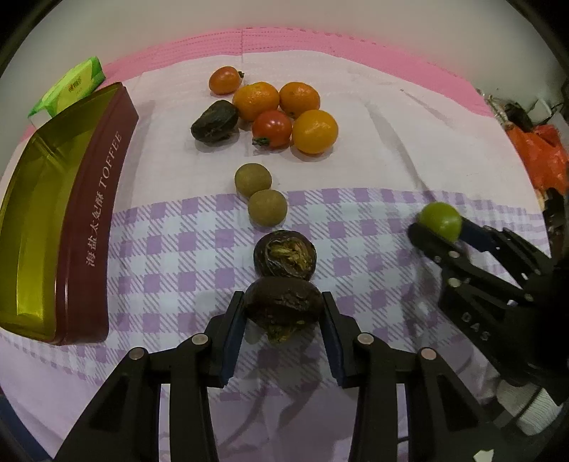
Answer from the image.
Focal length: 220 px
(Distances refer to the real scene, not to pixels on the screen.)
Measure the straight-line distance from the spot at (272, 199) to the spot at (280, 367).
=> 10.2 centimeters
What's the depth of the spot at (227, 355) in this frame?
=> 7.3 centimeters
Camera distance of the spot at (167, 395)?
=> 10.3 centimeters
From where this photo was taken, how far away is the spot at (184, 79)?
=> 19.8 centimeters
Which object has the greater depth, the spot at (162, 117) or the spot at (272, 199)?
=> the spot at (162, 117)
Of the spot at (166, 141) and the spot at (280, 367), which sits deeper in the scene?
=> the spot at (166, 141)
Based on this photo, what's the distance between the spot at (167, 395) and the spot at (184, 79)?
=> 32.0 centimeters
